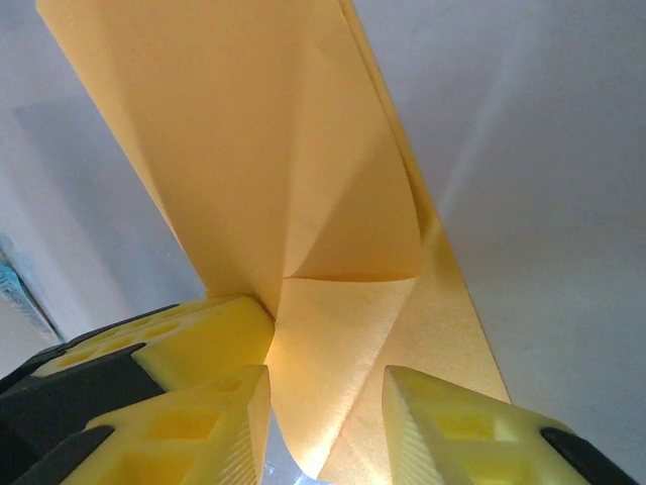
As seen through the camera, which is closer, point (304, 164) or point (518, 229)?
point (518, 229)

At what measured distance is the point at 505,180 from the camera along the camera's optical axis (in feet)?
0.20

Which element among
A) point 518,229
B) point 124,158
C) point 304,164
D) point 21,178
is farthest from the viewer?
point 21,178

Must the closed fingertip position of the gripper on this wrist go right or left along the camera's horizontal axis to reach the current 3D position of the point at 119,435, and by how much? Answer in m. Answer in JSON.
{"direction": "left", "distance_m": 0.033}

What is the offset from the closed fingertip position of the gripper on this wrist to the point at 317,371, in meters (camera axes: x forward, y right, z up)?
(0.029, -0.002, -0.006)

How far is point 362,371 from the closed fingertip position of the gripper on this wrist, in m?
0.02

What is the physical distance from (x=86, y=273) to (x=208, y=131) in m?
0.20

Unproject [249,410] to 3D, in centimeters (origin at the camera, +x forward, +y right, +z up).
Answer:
(7.2, -1.3, -3.1)

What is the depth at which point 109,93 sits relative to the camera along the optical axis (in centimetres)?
12.5

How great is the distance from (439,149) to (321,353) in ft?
0.24

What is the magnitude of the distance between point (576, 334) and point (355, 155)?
49mm

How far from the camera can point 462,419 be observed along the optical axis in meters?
0.07

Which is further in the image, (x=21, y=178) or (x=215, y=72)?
(x=21, y=178)

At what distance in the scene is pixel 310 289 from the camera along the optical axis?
10.6cm

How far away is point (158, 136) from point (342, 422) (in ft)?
0.35

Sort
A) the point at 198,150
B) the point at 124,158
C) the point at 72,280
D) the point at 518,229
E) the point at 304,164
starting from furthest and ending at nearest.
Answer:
the point at 72,280 → the point at 124,158 → the point at 198,150 → the point at 304,164 → the point at 518,229

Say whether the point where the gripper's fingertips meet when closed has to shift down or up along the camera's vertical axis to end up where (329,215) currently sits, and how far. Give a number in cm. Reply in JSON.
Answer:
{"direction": "up", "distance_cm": 4.0}

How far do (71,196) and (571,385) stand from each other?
21.9 cm

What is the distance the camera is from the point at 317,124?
79 millimetres

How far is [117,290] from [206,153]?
0.15 meters

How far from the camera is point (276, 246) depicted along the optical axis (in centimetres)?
10.7

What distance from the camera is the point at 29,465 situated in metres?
0.09

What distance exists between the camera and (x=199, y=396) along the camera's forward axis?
0.07 meters

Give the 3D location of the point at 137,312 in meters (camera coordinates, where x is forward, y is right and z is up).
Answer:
(0.222, -0.103, -0.039)

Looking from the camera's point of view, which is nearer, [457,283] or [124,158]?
[457,283]

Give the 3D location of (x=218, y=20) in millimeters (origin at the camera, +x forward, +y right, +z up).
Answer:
(82, -21, 46)

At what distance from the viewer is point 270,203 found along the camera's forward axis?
0.10 meters
